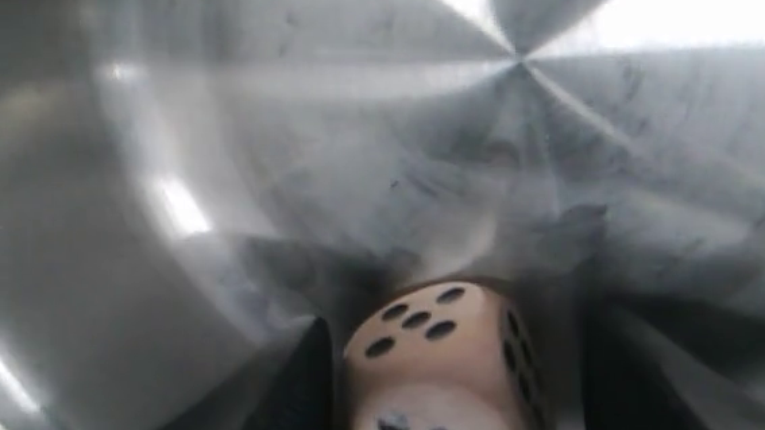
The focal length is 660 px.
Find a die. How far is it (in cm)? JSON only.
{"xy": [448, 405], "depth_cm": 10.2}
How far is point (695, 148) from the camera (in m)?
0.113
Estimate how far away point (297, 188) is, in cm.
12.5
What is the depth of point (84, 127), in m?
0.117
